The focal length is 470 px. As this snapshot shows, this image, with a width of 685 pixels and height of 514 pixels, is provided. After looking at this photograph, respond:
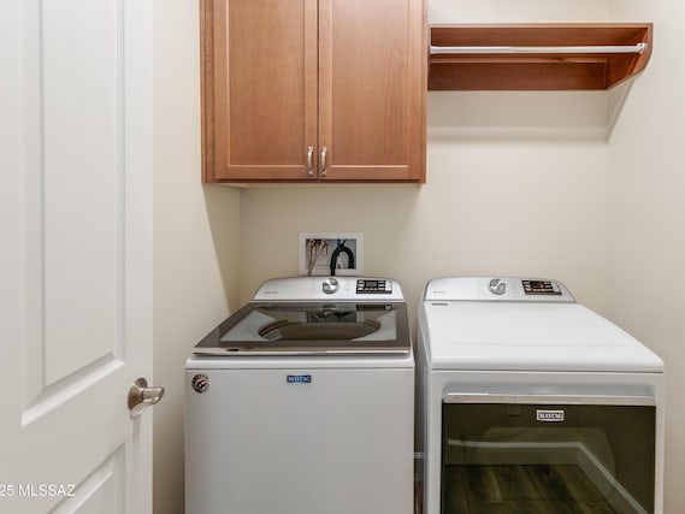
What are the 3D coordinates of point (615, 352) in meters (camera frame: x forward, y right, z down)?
(1.30, 0.77, 0.27)

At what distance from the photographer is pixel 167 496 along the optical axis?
1.55m

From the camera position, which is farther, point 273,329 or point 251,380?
point 273,329

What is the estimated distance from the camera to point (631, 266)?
1.86m

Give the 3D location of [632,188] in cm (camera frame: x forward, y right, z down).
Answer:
(185, 116, -27)

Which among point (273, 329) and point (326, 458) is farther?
point (273, 329)

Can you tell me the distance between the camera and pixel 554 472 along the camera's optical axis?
4.23ft

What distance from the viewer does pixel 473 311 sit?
5.74 ft

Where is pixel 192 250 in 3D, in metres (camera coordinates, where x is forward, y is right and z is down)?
(1.65, -0.52, -0.02)

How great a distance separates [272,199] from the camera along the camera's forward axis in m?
2.17

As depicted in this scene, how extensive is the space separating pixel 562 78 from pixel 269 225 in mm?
1455

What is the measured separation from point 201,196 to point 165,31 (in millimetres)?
550

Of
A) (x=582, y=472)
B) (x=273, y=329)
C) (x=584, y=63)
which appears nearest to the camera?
(x=582, y=472)

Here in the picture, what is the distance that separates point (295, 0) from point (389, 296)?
117cm

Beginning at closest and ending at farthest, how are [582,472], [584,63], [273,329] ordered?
[582,472], [273,329], [584,63]

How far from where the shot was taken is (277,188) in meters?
2.14

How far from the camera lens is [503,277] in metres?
2.02

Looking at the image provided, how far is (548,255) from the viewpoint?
211 centimetres

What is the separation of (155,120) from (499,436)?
51.8 inches

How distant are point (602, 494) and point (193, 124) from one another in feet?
5.60

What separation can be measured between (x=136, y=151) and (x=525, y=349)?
3.68 feet

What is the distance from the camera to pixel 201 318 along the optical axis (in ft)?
5.74

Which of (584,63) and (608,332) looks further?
(584,63)
